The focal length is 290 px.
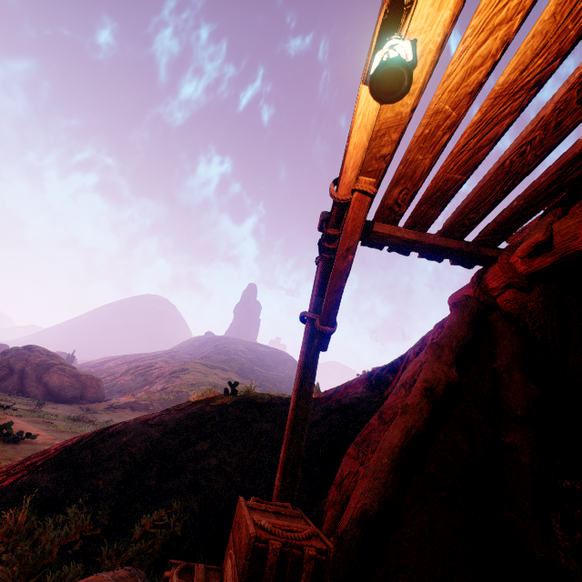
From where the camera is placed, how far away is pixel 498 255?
3.77 m

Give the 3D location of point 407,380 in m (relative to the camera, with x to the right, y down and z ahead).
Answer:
(1.74, 1.33, 4.33)

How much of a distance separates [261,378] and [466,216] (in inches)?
2613

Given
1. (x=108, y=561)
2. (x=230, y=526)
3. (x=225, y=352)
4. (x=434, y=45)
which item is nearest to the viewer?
(x=434, y=45)

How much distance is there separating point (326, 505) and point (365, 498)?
2.83 ft

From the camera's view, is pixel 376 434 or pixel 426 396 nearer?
pixel 426 396

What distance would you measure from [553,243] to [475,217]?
0.78m

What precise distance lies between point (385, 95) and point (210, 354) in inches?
2944

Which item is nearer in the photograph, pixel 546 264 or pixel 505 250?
pixel 546 264

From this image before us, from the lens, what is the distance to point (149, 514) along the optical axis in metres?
4.12

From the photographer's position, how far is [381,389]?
6.39 meters

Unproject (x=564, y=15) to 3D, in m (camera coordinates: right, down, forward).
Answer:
(1.74, -1.75, 1.85)

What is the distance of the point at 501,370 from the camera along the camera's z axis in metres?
3.62

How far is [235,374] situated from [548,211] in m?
64.2

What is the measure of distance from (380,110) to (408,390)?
342cm

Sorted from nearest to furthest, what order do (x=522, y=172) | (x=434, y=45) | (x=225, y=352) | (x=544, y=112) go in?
(x=434, y=45)
(x=544, y=112)
(x=522, y=172)
(x=225, y=352)

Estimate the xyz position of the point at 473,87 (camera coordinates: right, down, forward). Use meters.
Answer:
(1.44, -1.61, 2.30)

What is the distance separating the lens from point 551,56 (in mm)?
2037

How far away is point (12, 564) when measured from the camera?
11.2 ft

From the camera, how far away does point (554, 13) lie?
6.07ft

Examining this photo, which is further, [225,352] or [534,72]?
[225,352]

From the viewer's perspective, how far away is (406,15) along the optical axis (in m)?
1.76

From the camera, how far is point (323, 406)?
6266 mm
